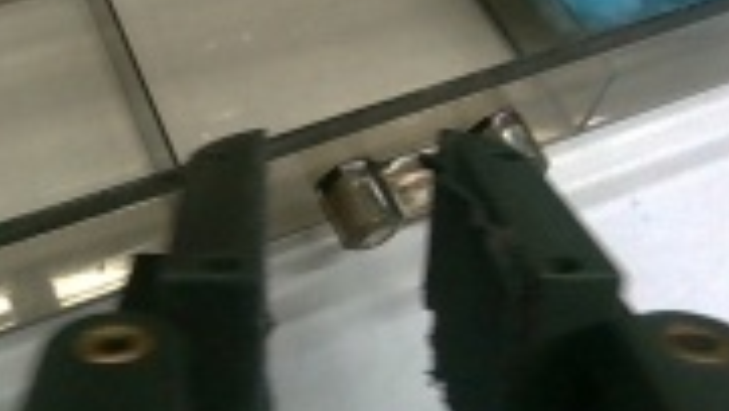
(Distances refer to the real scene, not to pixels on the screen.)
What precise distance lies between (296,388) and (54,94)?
6.8 cm

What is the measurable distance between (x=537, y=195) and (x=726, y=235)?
0.262 feet

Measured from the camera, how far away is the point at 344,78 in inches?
6.35

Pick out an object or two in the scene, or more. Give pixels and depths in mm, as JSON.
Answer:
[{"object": "small metal knob", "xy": [364, 191], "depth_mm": 112}]

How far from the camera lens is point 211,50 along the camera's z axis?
0.160 metres

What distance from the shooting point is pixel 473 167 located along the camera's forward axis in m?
0.094

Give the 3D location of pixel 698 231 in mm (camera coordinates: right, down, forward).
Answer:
(56, 4, 156)

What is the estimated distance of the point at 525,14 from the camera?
17.3 centimetres

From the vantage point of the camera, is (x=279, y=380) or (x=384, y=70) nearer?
(x=279, y=380)

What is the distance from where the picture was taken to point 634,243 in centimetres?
15.2

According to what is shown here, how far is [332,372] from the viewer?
13.3cm

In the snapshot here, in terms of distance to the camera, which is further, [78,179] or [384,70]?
[384,70]

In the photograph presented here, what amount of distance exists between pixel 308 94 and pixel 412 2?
0.032 m

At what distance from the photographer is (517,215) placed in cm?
8.6

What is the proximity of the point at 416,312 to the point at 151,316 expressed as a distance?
71 mm

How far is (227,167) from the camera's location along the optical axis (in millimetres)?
94

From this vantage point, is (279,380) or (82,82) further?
(82,82)

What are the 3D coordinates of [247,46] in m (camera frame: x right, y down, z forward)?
(-0.022, -0.030, 0.162)
